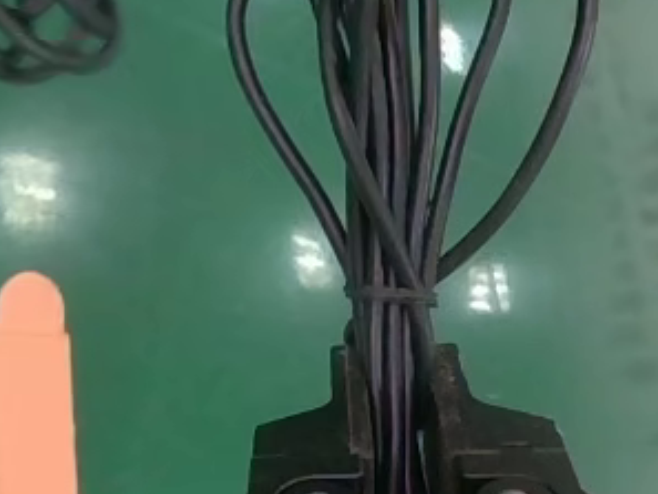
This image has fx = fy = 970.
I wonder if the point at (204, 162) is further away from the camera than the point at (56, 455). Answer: yes
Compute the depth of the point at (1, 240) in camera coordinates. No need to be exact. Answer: about 66cm
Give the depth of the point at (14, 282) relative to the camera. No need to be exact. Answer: about 64cm
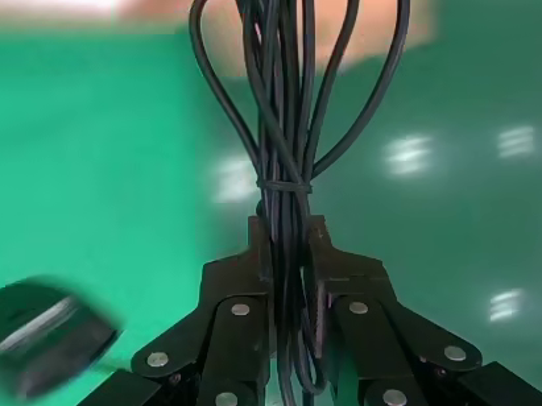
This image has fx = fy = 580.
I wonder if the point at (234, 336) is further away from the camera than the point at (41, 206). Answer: no
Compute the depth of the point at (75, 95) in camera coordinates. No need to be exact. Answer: about 40cm
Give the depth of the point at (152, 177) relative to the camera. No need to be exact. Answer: about 44cm
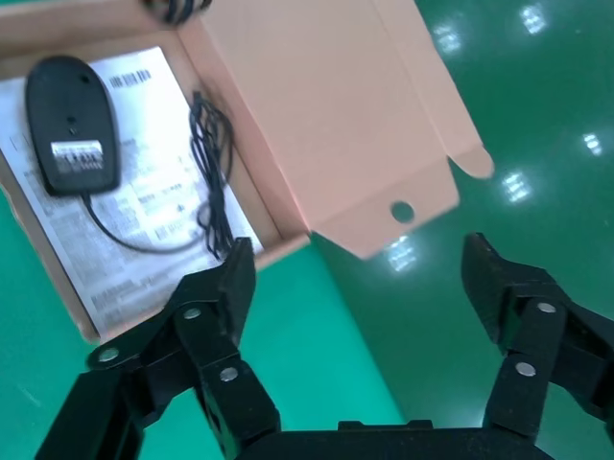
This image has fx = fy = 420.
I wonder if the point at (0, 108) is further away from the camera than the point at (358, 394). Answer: no
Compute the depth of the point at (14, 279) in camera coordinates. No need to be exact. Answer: about 32cm
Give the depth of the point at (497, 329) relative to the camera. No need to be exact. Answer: about 12cm
